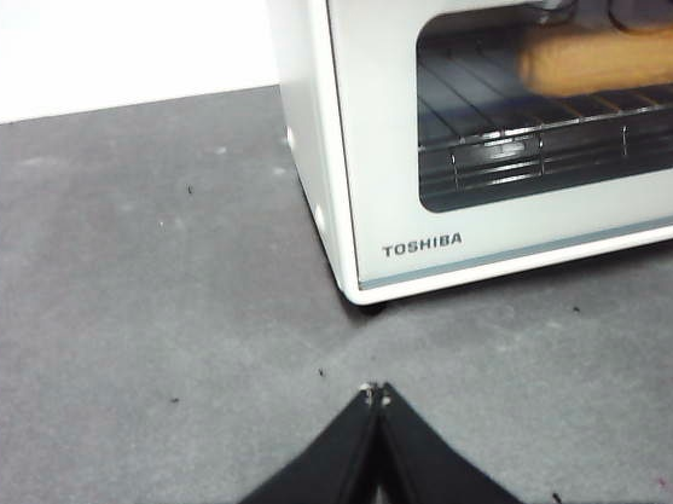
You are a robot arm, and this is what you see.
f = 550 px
How long is a straight line from the fingertips to the corn at (632, 57)?
A) 0.212 metres
B) 0.849 metres
C) 0.424 metres
A) 0.212 metres
